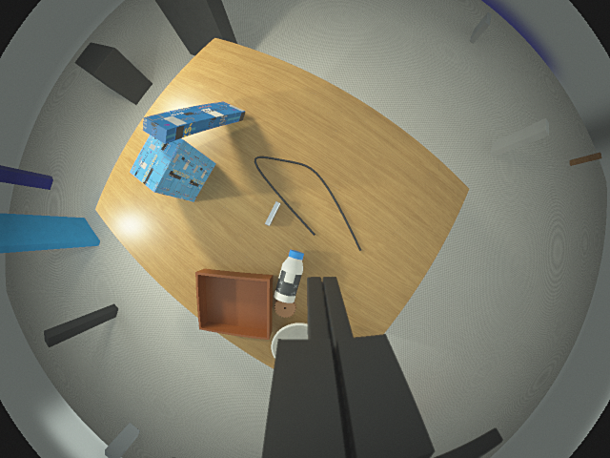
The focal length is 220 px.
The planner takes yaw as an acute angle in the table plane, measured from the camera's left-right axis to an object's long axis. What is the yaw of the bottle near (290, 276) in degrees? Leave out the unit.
74
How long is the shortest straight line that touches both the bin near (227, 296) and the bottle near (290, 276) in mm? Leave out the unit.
7
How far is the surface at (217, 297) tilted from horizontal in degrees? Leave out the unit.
0
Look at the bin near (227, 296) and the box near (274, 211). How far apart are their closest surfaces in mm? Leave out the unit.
106
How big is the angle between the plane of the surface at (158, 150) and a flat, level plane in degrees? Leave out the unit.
0
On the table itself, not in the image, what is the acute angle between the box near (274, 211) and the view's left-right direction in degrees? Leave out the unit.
63
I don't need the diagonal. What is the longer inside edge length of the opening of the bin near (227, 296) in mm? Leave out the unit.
156
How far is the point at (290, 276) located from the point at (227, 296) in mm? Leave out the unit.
166
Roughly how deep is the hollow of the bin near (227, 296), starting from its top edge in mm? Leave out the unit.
40
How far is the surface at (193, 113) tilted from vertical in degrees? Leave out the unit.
39
